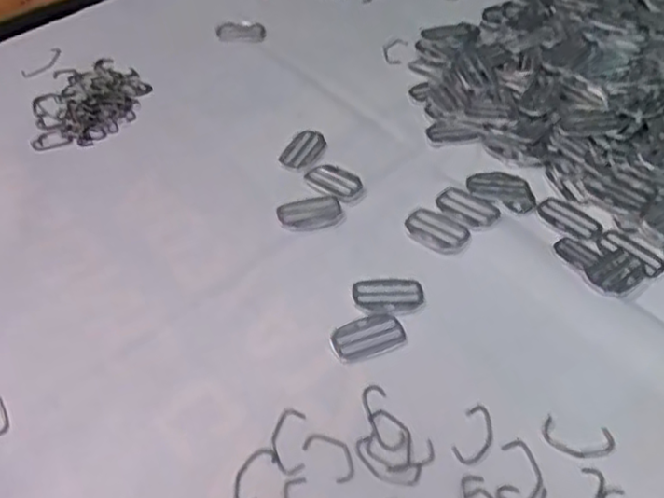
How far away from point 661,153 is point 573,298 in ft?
0.52

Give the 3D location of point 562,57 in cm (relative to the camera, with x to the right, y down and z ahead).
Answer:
(19.7, -16.4, 61.0)

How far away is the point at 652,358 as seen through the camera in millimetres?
435

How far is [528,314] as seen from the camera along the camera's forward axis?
0.45m

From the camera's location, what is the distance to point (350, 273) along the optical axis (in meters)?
0.47

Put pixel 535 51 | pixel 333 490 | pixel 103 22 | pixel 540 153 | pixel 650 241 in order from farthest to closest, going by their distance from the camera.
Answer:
1. pixel 103 22
2. pixel 535 51
3. pixel 540 153
4. pixel 650 241
5. pixel 333 490

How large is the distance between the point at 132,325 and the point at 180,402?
67 mm

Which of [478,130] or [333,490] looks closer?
[333,490]

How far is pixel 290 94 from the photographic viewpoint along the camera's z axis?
0.60m

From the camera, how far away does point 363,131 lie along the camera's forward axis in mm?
573

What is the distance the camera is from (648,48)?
24.81 inches

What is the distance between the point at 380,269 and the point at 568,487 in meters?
0.18

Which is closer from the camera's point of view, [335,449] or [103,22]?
[335,449]

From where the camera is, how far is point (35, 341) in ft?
1.42

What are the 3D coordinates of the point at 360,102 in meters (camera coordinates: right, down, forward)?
(0.024, -0.125, 0.600)

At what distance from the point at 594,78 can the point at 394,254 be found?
0.25 meters

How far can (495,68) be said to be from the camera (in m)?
0.62

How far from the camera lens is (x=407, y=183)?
0.53 m

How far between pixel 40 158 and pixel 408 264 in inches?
11.85

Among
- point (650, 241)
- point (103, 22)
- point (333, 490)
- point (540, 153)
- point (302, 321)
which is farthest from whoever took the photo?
point (103, 22)

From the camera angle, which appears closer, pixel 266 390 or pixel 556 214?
pixel 266 390

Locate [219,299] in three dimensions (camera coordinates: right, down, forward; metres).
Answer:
(-0.073, 0.033, 0.459)

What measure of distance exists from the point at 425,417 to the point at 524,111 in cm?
28.7
